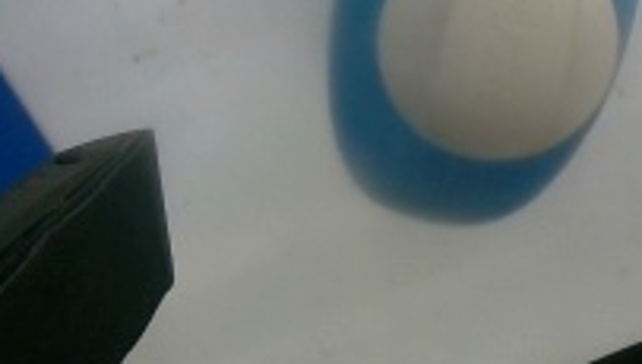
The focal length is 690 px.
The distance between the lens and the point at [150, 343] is 14.0 in.
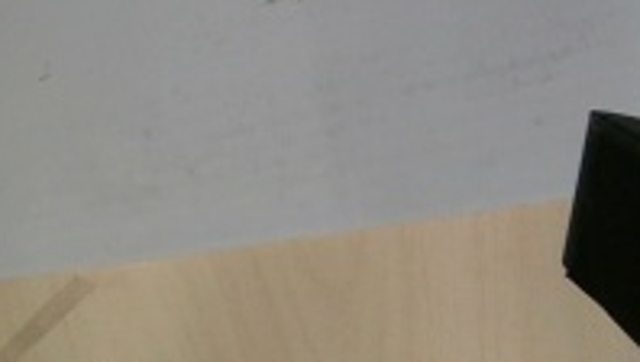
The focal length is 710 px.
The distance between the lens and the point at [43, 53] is 11.4 in.
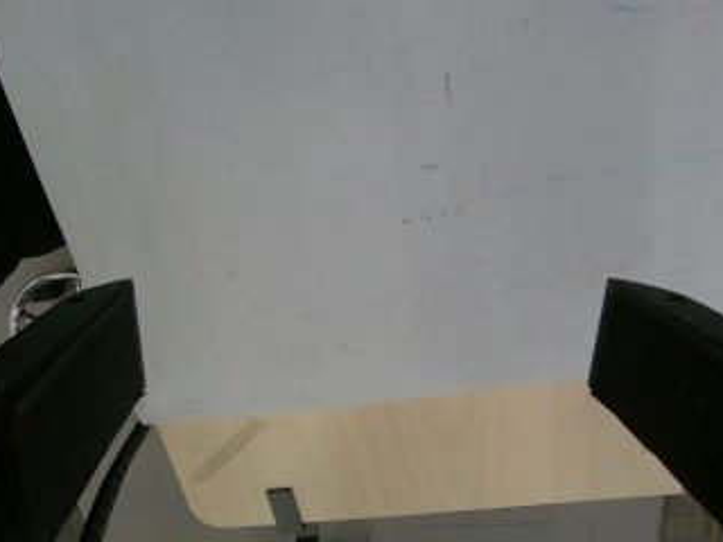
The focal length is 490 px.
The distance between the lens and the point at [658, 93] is 9.7 in.
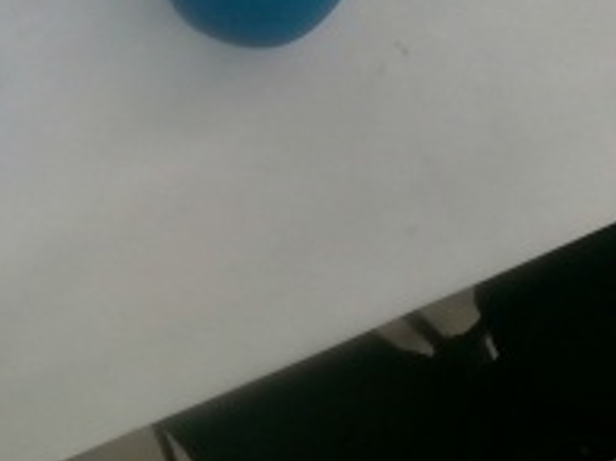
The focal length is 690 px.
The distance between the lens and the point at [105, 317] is 13.2 in.
